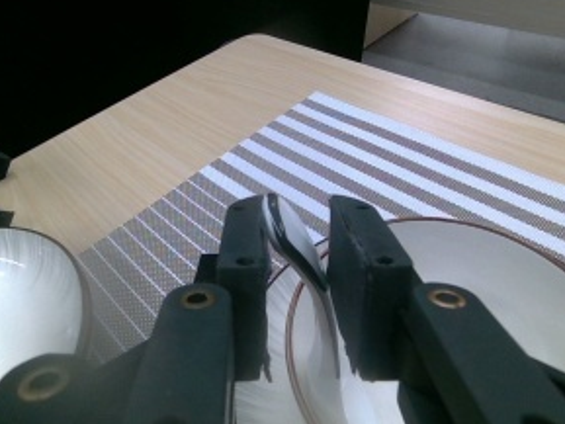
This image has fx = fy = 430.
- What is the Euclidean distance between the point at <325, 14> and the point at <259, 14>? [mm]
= 225
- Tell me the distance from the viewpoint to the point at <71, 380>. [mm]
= 56
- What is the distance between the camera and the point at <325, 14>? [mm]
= 1368
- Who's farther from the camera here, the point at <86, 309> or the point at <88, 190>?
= point at <88, 190>
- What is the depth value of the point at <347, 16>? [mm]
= 1324
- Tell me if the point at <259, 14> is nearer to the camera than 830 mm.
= No
